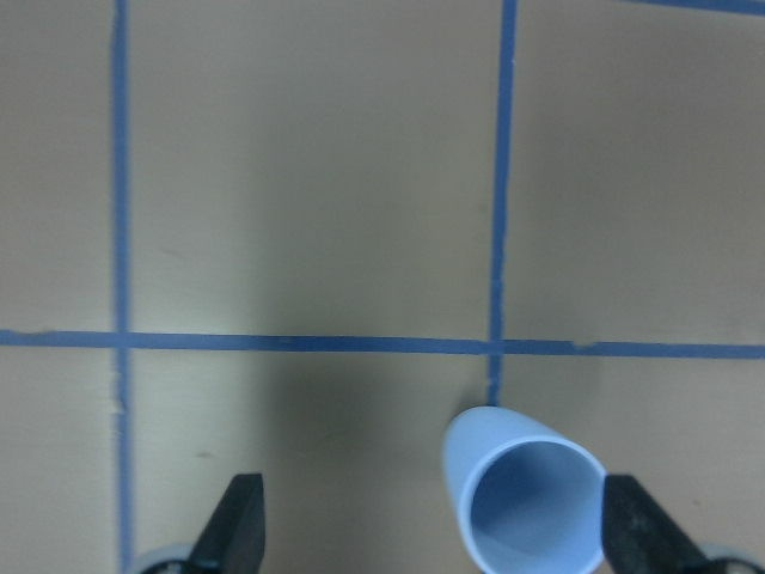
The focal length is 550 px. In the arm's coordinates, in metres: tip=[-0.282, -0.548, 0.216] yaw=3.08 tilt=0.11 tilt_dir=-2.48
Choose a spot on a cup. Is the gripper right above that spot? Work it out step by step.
Cup: pixel (551, 532)
Where the gripper would land: (376, 362)
Offset right in the picture ≈ 0.098 m
Offset up in the picture ≈ -0.091 m
Picture right, in the arm's axes = (cos(yaw), sin(yaw)) = (cos(3.08), sin(3.08)) = (-0.998, 0.062)
Picture up, in the arm's axes = (-sin(yaw), cos(yaw)) = (-0.062, -0.998)
Move = offset right * picture right + offset up * picture up = 0.098 * (-0.998, 0.062) + (-0.091) * (-0.062, -0.998) = (-0.092, 0.097) m
Goal = tip + move = (-0.282, -0.548) + (-0.092, 0.097) = (-0.374, -0.451) m
Length of the move = sqrt((-0.092)^2 + 0.097^2) = 0.134 m
Lined up (within 0.02 m)? 0.134 >= 0.02, so no
